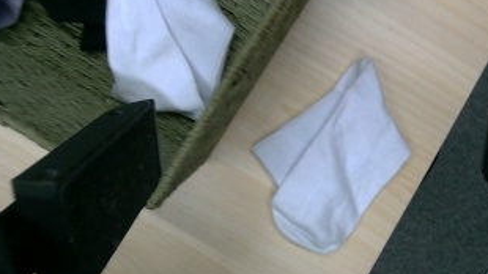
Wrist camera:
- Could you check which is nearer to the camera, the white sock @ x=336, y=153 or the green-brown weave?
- the green-brown weave
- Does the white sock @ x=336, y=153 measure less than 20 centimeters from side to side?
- yes
